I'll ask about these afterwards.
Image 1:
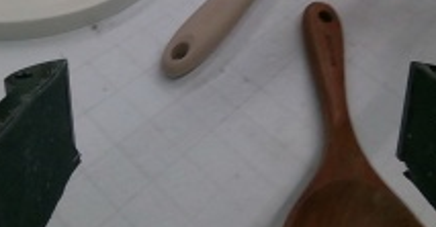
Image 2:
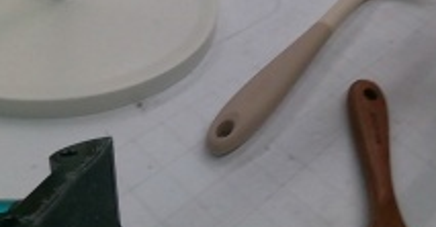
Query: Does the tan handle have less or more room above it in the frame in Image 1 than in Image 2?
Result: less
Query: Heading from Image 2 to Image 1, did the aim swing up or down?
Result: down
